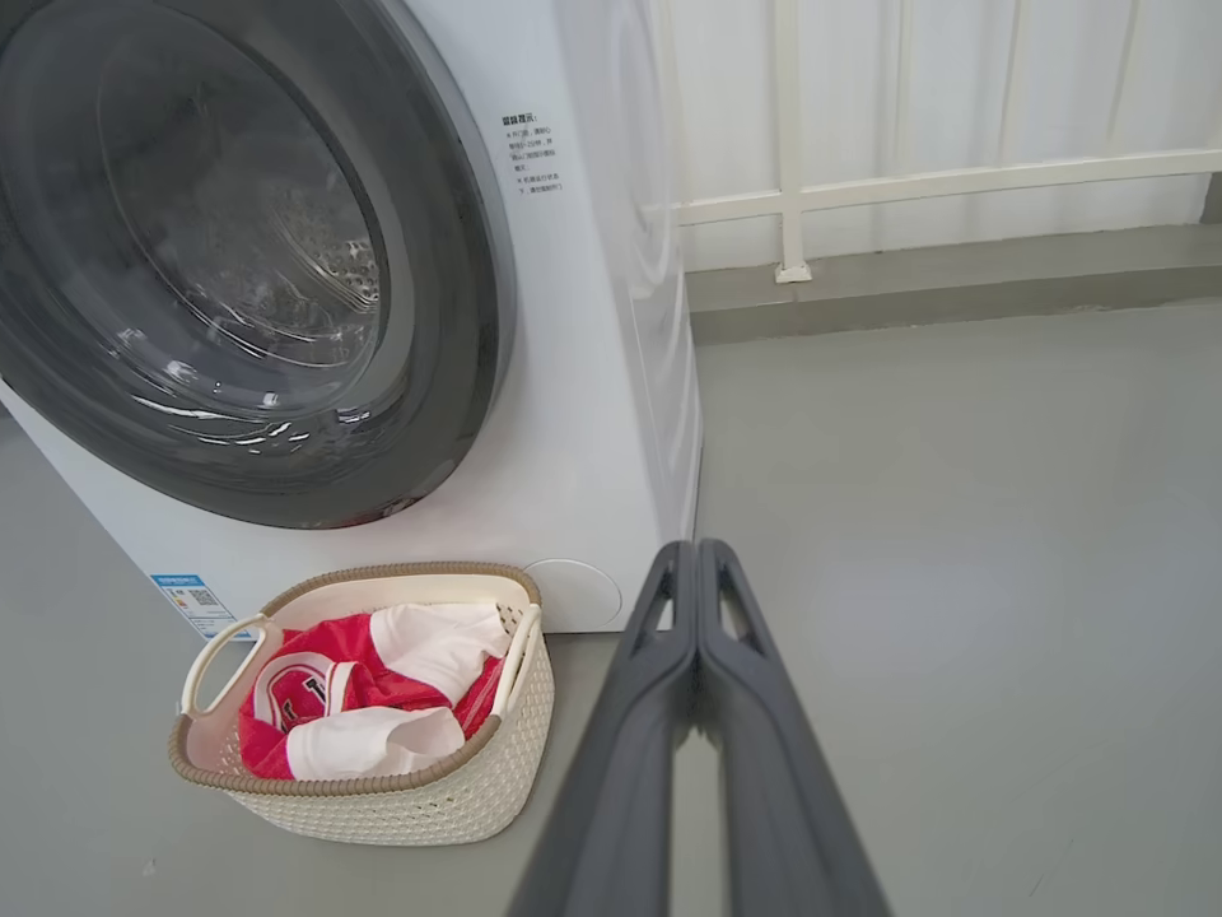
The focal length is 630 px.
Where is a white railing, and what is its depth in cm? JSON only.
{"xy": [1153, 167], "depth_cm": 116.9}
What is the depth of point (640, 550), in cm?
60.2
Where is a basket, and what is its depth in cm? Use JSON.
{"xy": [447, 804], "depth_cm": 48.4}
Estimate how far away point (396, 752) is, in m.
0.498
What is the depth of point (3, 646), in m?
0.880
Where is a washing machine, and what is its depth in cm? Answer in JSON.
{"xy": [276, 227], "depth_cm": 47.7}
